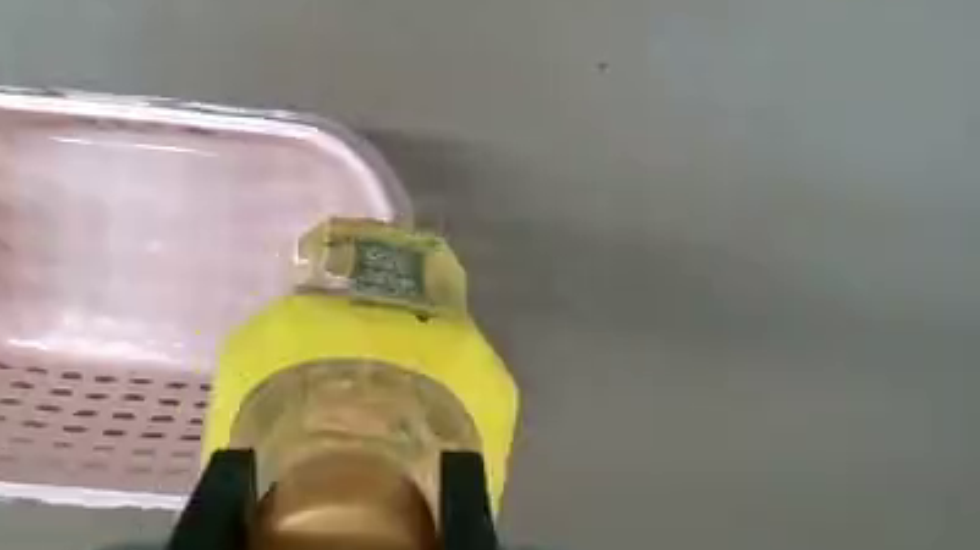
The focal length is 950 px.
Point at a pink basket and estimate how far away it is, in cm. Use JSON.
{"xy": [13, 277], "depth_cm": 60.8}
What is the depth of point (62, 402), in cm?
55.7
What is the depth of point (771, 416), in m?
0.652
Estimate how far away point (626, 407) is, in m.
0.646
